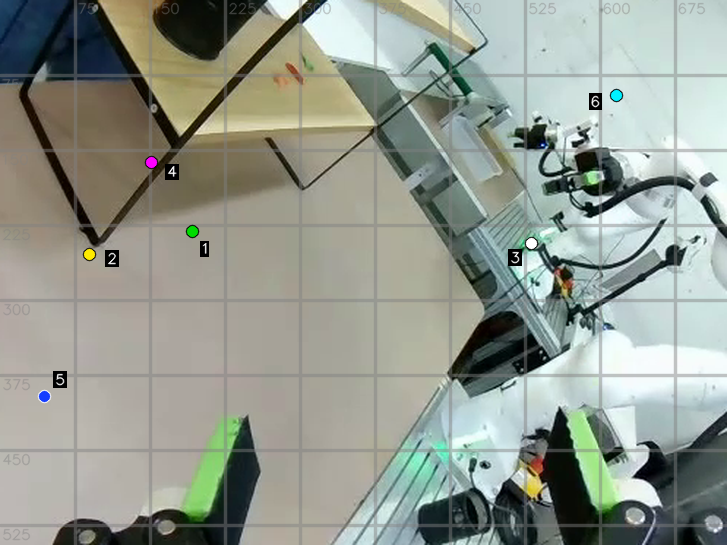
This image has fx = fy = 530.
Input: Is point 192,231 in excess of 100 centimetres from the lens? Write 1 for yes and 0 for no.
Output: 0
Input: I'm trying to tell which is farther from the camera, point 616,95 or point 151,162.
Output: point 616,95
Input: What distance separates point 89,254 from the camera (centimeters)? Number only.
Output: 45.6
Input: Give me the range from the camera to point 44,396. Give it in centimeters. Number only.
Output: 35.7
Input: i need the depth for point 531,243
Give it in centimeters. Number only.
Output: 234.5
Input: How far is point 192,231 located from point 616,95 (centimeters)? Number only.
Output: 346.7
